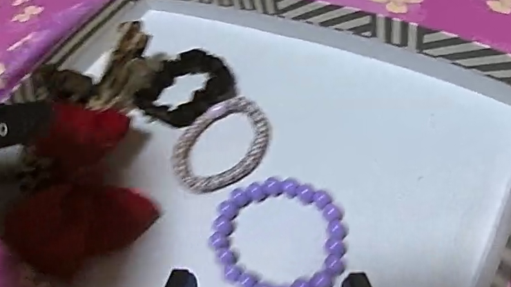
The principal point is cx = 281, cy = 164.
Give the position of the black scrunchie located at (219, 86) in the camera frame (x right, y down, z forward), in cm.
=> (-2.8, -5.5, 26.2)
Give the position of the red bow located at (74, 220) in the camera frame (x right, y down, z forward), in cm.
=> (-10.2, 2.5, 21.1)
